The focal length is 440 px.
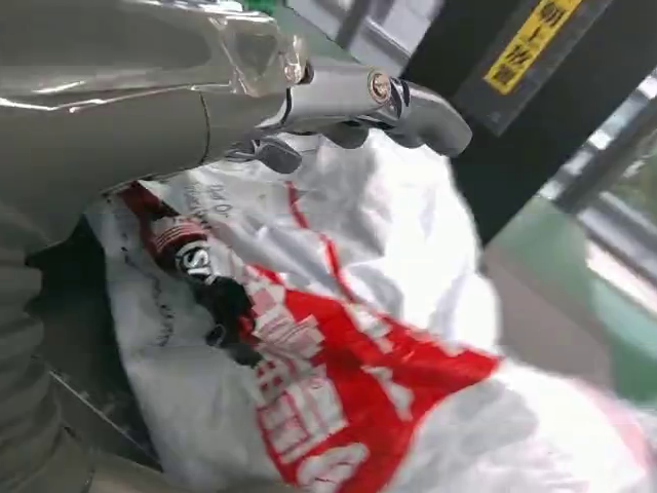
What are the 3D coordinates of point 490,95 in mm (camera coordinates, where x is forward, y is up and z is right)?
(309, 109, 116)

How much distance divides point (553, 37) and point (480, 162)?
0.095 m

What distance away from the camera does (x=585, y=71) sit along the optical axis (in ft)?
0.917

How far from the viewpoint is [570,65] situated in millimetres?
282

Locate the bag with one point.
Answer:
[377, 339]

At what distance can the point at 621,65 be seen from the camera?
0.270 m

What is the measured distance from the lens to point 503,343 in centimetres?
27.4

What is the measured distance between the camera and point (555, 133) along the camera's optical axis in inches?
11.80

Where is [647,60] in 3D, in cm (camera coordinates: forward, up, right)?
(26.5, 11.9, 20.3)

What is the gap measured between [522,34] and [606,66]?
2.30 inches

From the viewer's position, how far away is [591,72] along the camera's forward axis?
278mm

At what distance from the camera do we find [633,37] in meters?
0.262

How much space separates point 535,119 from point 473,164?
5.3cm

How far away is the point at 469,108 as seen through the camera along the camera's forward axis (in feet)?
1.042
